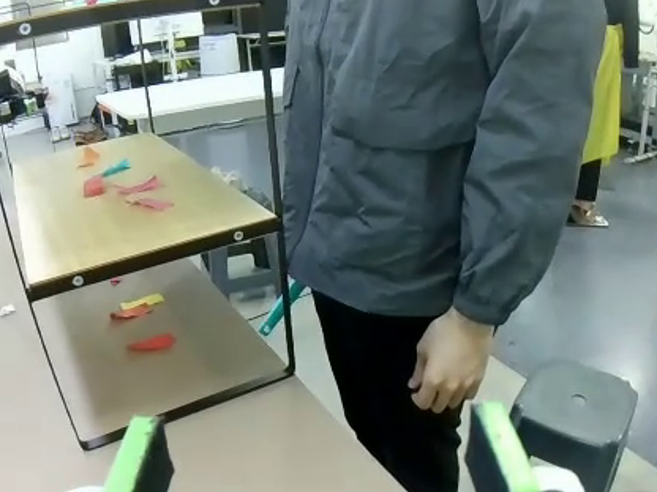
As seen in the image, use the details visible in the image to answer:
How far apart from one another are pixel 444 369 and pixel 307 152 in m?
0.31

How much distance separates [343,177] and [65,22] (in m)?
0.37

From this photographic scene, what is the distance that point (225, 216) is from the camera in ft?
1.52

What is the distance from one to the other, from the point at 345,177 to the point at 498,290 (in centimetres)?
21.0

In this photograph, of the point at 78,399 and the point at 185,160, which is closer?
the point at 78,399

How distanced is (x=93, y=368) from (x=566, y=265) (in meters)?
2.32

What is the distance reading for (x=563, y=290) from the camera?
2.25 metres

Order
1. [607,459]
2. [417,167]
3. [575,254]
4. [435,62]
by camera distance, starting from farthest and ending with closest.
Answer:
[575,254] > [607,459] > [417,167] > [435,62]

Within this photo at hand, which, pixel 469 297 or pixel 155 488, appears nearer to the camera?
pixel 155 488

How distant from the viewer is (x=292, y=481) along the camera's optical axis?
409mm

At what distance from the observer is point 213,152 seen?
150.38 inches

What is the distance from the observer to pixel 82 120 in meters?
5.92

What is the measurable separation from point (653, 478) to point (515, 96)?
1351 millimetres

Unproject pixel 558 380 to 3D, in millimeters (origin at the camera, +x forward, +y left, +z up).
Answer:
(1163, -509, -293)

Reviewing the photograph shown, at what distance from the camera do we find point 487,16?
0.48 m

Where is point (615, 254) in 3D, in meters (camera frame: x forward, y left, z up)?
(2.518, -1.387, -0.035)

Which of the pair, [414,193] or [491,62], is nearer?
[491,62]

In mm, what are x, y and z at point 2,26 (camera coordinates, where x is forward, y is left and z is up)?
(291, 198, 137)

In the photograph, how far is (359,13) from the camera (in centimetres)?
55.5

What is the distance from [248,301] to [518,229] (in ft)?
6.38

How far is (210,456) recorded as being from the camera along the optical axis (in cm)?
43.4

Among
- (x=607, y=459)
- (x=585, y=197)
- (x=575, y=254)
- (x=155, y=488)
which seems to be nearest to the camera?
(x=155, y=488)

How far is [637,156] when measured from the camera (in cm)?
382.7
